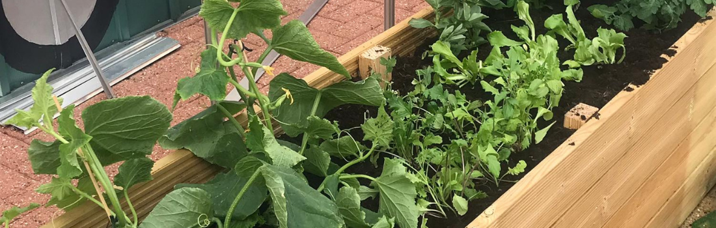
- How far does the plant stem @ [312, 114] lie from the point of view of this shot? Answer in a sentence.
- Its depth is about 211 centimetres.
